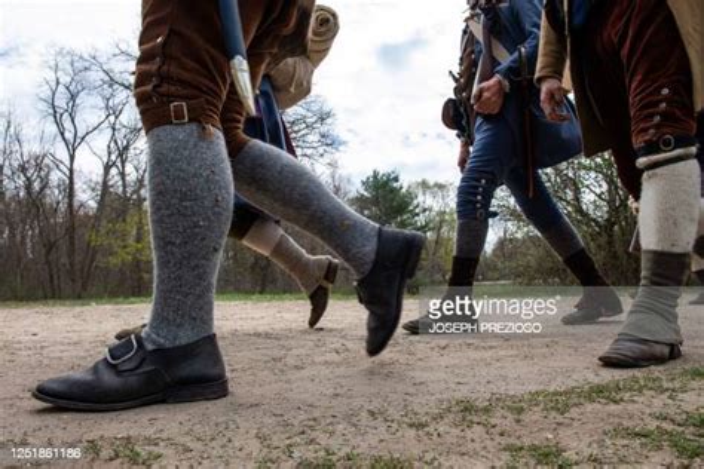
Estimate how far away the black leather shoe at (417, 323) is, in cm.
284.0
